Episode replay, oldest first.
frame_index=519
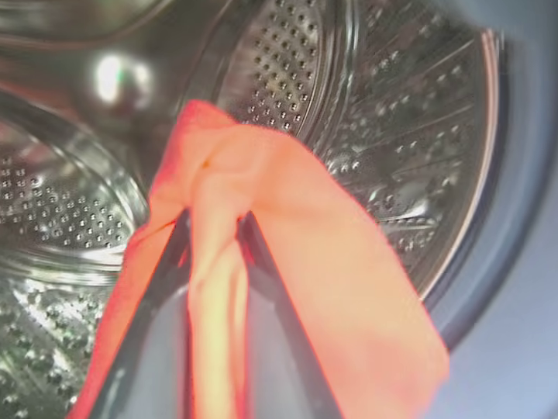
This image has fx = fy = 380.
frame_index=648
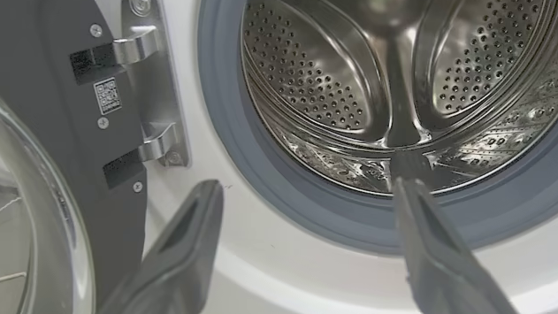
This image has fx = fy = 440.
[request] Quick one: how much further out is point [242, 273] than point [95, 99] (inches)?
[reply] 5.4
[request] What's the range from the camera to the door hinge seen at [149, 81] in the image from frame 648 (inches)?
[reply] 13.5
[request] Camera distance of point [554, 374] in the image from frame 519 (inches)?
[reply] 7.4
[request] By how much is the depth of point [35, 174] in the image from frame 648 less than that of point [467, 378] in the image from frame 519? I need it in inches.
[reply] 1.2
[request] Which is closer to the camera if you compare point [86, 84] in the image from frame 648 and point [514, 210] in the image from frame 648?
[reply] point [86, 84] in the image from frame 648
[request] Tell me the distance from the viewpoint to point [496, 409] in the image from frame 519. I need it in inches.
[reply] 8.1
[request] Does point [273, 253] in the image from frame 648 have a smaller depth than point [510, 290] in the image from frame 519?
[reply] no
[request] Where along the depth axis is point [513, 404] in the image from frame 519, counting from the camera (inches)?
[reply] 7.8
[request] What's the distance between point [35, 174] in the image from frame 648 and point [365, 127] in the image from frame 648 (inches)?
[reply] 24.8
